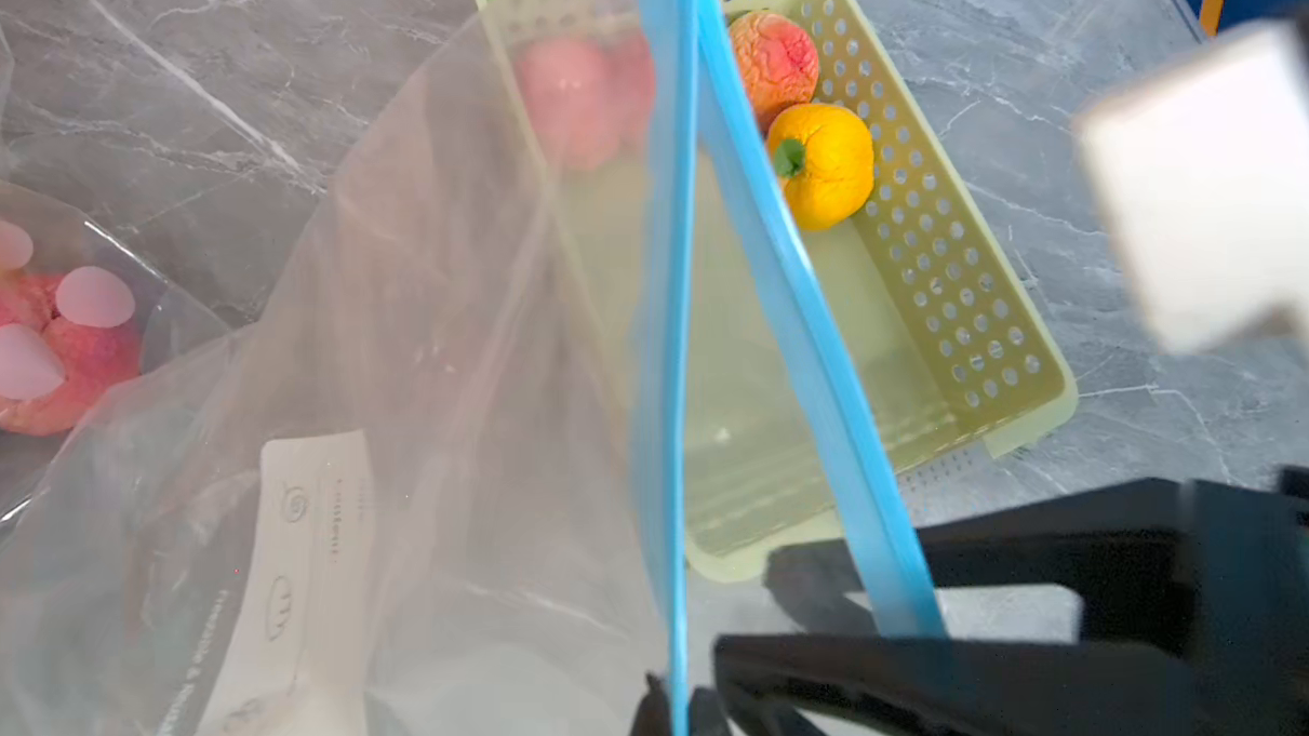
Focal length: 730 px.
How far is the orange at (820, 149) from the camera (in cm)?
39.2
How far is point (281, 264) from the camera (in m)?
0.361
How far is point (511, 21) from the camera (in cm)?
38.6
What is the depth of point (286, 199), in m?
0.377
